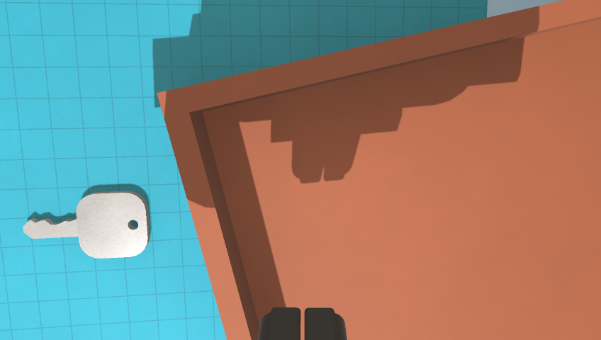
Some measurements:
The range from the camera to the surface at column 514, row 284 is 7.4 inches.
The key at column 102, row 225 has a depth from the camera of 6.5 inches.
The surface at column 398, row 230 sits 7.1 inches from the camera.
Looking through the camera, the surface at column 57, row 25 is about 6.2 inches away.
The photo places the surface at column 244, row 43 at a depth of 6.5 inches.
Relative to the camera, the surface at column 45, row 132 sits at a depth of 6.3 inches.
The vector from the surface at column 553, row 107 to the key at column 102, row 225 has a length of 7.6 inches.
